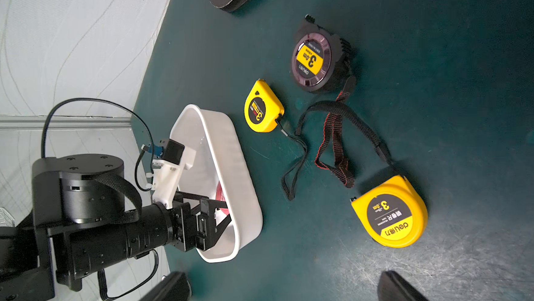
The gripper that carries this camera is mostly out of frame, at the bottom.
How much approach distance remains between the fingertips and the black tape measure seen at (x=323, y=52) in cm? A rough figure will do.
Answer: ~17 cm
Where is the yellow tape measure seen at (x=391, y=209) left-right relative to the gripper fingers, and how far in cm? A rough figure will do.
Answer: 10 cm right
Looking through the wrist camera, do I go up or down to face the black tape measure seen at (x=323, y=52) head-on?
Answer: up
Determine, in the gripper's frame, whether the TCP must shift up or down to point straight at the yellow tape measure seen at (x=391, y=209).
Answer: down
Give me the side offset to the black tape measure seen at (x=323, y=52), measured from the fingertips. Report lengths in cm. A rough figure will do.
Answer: 4 cm right
